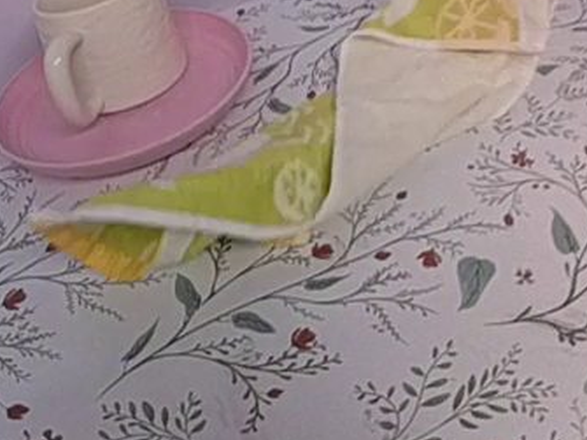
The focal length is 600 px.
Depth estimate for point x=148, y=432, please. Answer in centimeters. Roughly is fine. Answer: 25
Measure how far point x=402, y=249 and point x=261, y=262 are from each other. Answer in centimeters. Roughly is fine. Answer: 7
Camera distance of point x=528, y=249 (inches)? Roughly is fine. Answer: 12
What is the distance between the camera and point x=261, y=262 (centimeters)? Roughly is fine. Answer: 31
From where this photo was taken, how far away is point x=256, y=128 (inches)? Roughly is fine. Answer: 15
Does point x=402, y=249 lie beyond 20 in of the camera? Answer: no
